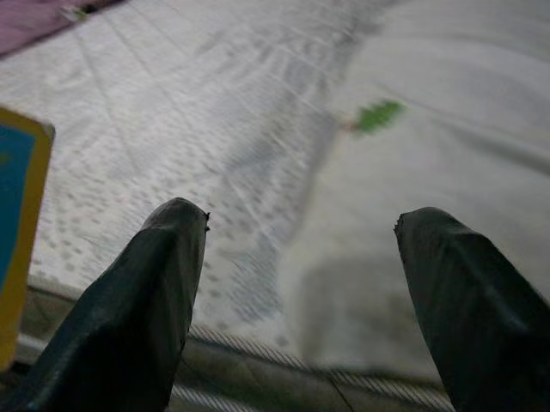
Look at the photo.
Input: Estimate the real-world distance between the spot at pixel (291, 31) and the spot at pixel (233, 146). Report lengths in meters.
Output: 0.504
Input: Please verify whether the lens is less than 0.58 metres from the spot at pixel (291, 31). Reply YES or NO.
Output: NO.
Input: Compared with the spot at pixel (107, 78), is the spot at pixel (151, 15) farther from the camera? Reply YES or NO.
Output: YES.
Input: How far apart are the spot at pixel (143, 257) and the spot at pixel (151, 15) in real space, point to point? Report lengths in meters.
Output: 1.147
